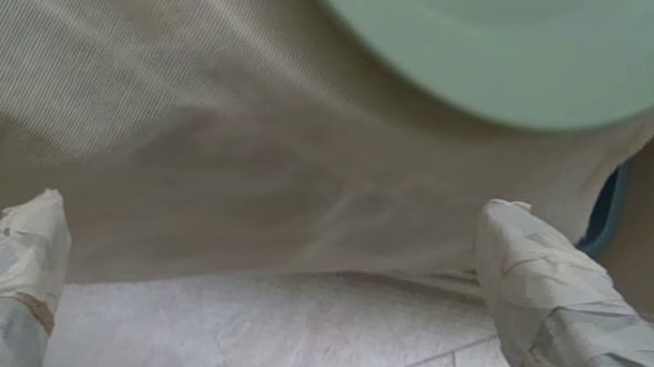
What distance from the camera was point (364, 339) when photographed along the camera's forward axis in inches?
30.75

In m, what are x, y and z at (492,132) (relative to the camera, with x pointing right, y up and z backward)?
(0.045, 0.014, -0.207)

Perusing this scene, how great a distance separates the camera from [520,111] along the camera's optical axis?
197mm

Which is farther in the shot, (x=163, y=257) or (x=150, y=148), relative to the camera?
(x=163, y=257)

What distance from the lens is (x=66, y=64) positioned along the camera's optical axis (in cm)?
16.6

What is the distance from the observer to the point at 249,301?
0.695 meters

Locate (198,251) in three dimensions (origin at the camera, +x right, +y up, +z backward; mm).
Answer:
(-46, -25, -246)

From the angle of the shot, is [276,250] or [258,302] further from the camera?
[258,302]

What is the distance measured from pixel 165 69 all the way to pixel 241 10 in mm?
23

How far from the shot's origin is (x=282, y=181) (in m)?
0.200

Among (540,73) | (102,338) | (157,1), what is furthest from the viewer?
(102,338)

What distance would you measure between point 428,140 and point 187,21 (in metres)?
0.073

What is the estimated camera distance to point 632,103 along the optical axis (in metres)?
0.214

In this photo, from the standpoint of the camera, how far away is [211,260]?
0.256 meters

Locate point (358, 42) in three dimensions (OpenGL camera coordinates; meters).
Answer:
(0.007, 0.033, -0.175)

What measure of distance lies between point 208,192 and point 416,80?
6.6 cm

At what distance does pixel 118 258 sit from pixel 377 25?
0.131m

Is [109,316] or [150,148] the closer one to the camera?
[150,148]

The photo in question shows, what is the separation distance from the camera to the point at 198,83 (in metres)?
0.174

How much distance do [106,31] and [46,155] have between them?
38 mm

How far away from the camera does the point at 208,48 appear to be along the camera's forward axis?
0.560 ft

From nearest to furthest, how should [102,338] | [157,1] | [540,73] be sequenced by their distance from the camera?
[157,1] → [540,73] → [102,338]

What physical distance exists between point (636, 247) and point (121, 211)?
7.44 inches
